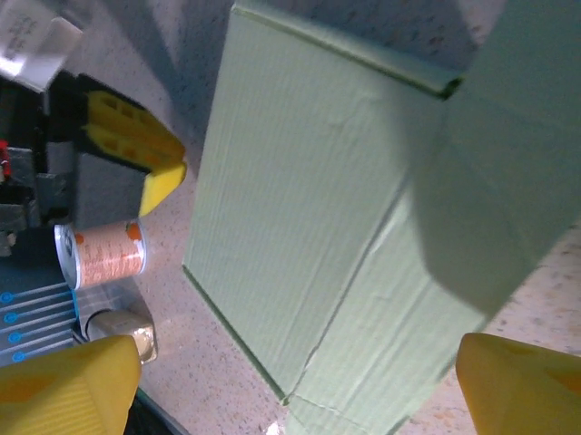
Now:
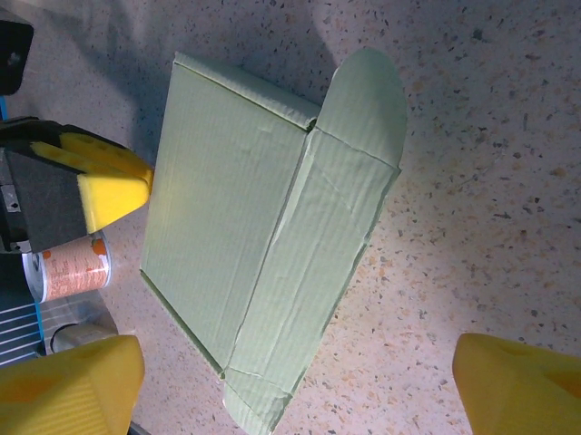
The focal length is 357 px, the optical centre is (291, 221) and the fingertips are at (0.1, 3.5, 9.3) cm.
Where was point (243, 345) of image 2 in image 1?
[317, 373]
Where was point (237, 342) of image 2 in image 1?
[308, 367]
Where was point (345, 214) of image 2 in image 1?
[501, 220]
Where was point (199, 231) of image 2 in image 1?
[261, 227]
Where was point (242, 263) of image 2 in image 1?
[322, 273]
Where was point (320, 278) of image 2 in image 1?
[443, 305]
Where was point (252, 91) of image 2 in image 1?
[351, 41]
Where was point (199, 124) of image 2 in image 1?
[266, 89]
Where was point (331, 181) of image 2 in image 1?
[481, 170]
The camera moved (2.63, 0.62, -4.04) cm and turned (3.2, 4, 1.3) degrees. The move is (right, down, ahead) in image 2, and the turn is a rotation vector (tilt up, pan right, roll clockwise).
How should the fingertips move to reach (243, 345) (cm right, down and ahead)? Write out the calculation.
Match in image 1: (317, 373)
Lens distortion: small
With the camera's turn undone = (317, 373) rotated by (-3.2, -4, -1.3) degrees = (296, 396)
Shift in x = 296 - 243 = 53 px
Pixels from centre = 296 - 291 = 5 px
Depth = (focal length * move right - pixels from centre * move ahead) / shift = (357 * 2.63 - 5 * (-4.04)) / 53 = (938.91 - (-20.2)) / 53 = 959.11 / 53 = 18.1 cm
Right of the camera = (x - centre x) * depth / focal length = (243 - 291) * 18.1 / 357 = -2.4 cm
Down from the camera = (y - centre y) * depth / focal length = (345 - 221) * 18.1 / 357 = 6.3 cm
Offset = (right, down, depth) - fingertips = (-2.4, 6.3, 18.1) - (0.1, 3.5, 9.3) = (-2.5, 2.8, 8.8) cm
Would closing now pinch that exact spot? no
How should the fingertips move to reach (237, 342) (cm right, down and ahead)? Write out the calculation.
Match in image 1: (308, 367)
Lens distortion: small
With the camera's turn undone = (308, 367) rotated by (-3.2, -4, -1.3) degrees = (287, 390)
Shift in x = 287 - 237 = 50 px
Pixels from centre = 287 - 291 = -4 px
Depth = (focal length * move right - pixels from centre * move ahead) / shift = (357 * 2.63 - (-4) * (-4.04)) / 50 = (938.91 - 16.16) / 50 = 922.75 / 50 = 18.5 cm
Right of the camera = (x - centre x) * depth / focal length = (237 - 291) * 18.5 / 357 = -2.8 cm
Down from the camera = (y - centre y) * depth / focal length = (342 - 221) * 18.5 / 357 = 6.3 cm
Offset = (right, down, depth) - fingertips = (-2.8, 6.3, 18.5) - (0.1, 3.5, 9.3) = (-2.9, 2.8, 9.2) cm
Would closing now pinch that exact spot? no
